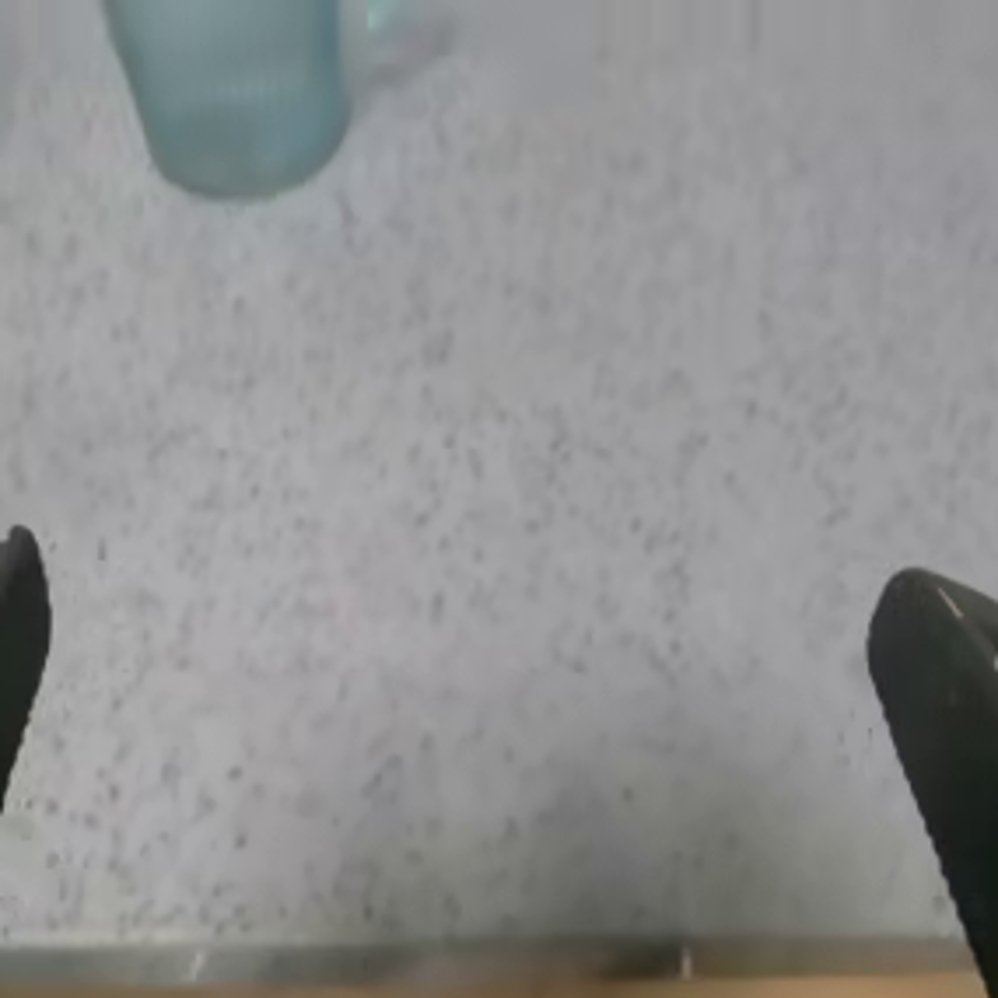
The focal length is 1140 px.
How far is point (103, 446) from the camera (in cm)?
35.0
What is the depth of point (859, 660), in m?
0.295
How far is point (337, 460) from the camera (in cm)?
34.0
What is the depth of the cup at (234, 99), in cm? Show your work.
Real size ≈ 7.3 cm
Opposite edges: (134, 99), (348, 99)
Apparent size = 348 - 134 = 214 px
Depth = focal length · real size / apparent size = 1140 · 7.3 / 214 = 38.9 cm
